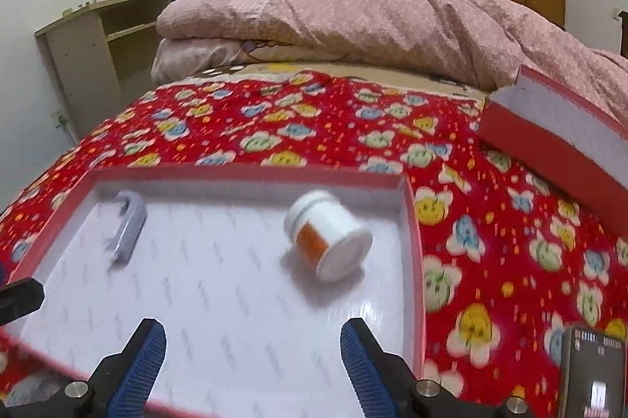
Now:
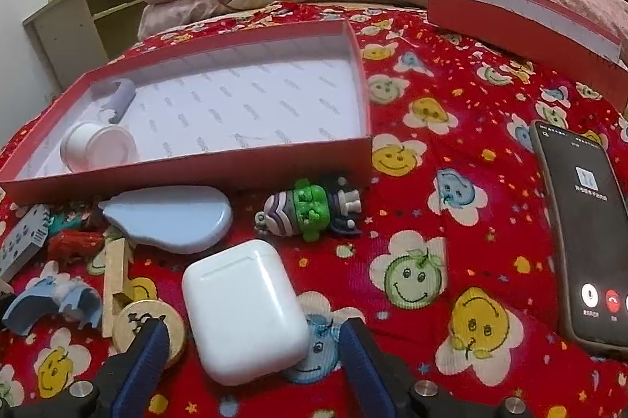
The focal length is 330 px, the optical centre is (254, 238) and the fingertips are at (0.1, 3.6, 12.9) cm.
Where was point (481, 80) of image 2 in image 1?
[532, 262]
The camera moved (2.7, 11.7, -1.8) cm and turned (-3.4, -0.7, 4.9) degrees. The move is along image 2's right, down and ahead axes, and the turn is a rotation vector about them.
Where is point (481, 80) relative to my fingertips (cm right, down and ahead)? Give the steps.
Same point in image 1: (532, 262)
Lens distortion: too large to triangulate
Estimated depth ≈ 19.7 cm
Right of the camera ≈ 18.4 cm
Down from the camera ≈ -12.9 cm
Offset = (right, down, depth) − fingertips = (18.4, -12.9, 19.7) − (0.1, 3.6, 12.9) = (18.3, -16.5, 6.8) cm
Would closing now pinch that exact spot? no
